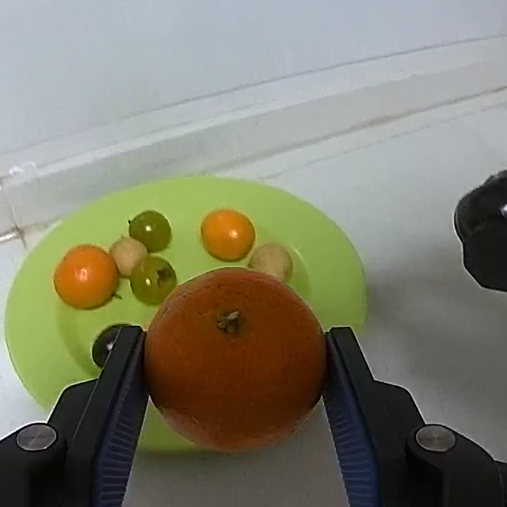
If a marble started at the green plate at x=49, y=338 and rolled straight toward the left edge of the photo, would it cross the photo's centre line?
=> no
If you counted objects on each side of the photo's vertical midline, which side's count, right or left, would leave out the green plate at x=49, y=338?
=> right
